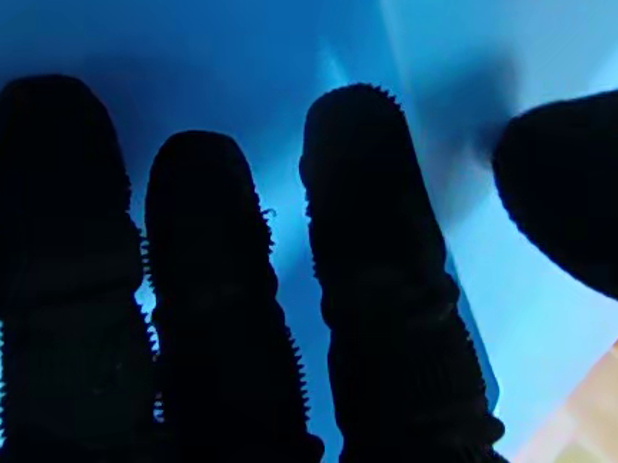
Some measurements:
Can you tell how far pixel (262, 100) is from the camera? I'd say 13.0 cm.
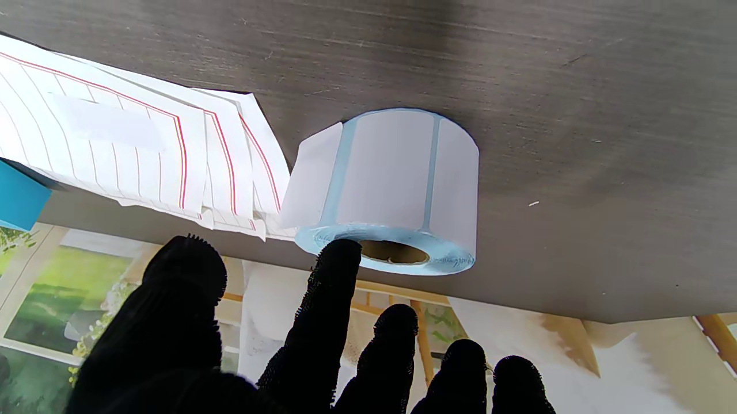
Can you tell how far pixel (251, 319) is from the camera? I'd say 51.2 cm.
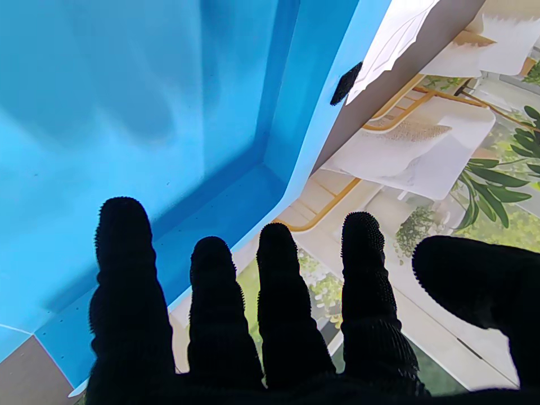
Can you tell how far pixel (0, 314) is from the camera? I'd say 17.4 cm.
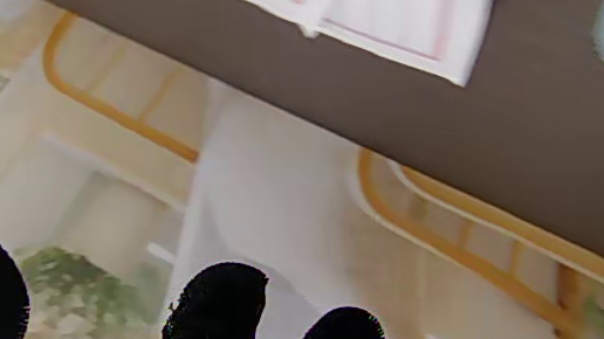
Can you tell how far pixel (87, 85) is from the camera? I'd say 51.0 cm.
